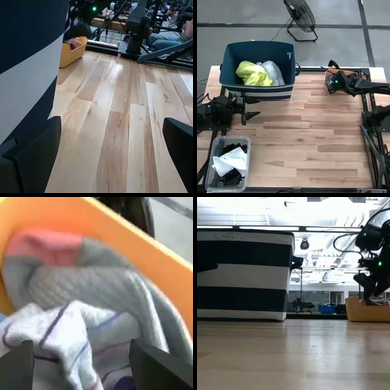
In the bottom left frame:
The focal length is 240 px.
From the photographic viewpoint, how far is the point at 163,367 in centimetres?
8.0

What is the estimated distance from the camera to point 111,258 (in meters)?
0.161

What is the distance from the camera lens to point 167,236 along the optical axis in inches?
57.66

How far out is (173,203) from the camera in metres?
1.587

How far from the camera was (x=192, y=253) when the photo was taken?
148.6 cm

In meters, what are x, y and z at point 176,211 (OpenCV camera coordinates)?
(0.471, -0.493, 1.578)

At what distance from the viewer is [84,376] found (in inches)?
5.08

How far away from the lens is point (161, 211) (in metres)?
1.531

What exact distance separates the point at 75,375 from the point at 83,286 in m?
0.057

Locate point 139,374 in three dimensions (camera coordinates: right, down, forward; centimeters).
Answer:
(1.6, 3.1, 9.5)

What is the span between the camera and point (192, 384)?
0.224 feet

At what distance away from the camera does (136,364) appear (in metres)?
0.099

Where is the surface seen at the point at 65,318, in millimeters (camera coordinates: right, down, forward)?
(-18, 14, 135)
